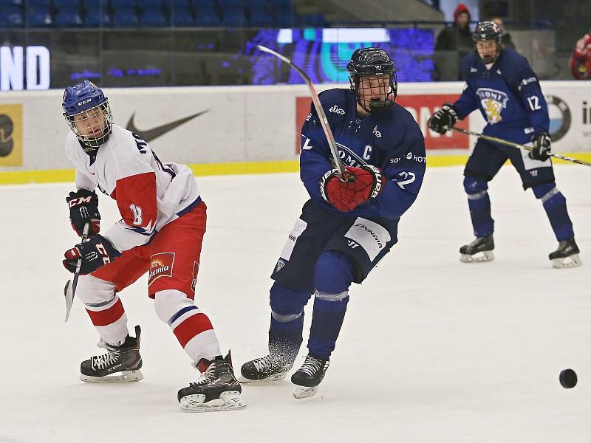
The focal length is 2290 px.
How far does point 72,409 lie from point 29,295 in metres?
3.38

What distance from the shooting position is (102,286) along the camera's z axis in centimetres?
680

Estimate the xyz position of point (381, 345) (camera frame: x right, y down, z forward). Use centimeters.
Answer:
(30, 43, 797)

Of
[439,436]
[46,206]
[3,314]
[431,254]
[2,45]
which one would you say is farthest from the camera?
[2,45]

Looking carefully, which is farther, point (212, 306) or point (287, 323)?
point (212, 306)

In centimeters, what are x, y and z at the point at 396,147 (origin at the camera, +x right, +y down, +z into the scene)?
(30, -22, 669)

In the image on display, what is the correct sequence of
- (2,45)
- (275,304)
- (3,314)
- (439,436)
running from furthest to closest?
(2,45) → (3,314) → (275,304) → (439,436)

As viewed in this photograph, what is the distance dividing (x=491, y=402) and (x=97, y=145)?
1337mm

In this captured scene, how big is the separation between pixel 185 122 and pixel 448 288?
797 centimetres

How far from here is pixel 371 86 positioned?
665 centimetres

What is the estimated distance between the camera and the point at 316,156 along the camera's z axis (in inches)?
268

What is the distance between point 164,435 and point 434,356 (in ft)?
6.57

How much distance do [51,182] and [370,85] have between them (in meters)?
10.3

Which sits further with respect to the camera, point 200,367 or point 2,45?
point 2,45

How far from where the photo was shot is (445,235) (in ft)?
42.6

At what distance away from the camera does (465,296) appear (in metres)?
9.70

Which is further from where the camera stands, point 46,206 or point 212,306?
point 46,206

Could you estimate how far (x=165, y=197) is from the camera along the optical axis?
22.0 ft

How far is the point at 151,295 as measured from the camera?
6.37m

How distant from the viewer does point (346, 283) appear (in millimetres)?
6430

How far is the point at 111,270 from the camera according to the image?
6766 millimetres

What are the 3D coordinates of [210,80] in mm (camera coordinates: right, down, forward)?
(-706, -1171, 18922)

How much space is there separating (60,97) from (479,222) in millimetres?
5975
